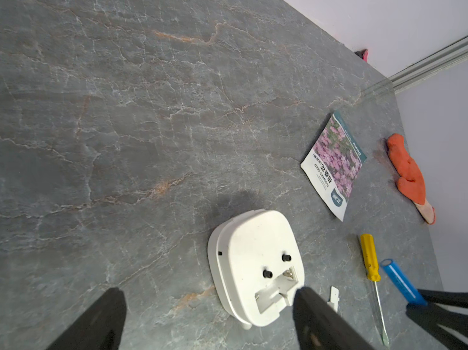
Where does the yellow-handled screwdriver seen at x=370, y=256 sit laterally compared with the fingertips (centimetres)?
For the yellow-handled screwdriver seen at x=370, y=256: 26.3 cm right.

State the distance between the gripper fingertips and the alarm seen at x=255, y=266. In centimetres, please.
The fingertips are 11.4 cm from the alarm seen at x=255, y=266.

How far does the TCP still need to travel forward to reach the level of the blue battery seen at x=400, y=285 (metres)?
Approx. 0.083 m.

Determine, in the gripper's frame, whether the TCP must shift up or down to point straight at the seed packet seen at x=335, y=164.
To aim directly at the seed packet seen at x=335, y=164, the end effector must shift, in its own frame, down.

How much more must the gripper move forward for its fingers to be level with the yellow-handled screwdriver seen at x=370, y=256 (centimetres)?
About 19.1 cm.

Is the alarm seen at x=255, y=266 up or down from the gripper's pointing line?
In the gripper's frame, pointing straight at the alarm seen at x=255, y=266 requires the gripper to move down.

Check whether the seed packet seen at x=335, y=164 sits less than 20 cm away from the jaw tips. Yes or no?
No

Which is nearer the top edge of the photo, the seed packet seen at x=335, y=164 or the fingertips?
The seed packet seen at x=335, y=164 is closer to the top edge than the fingertips.

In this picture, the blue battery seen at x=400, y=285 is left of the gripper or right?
Right!

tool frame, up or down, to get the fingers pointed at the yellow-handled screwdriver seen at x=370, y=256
To aim directly at the yellow-handled screwdriver seen at x=370, y=256, the end effector must shift, in its own frame, down.

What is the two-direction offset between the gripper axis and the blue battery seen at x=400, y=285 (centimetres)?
The in-plane displacement from the gripper axis to the blue battery seen at x=400, y=285 amounts to 19.4 cm right and 10.0 cm down.

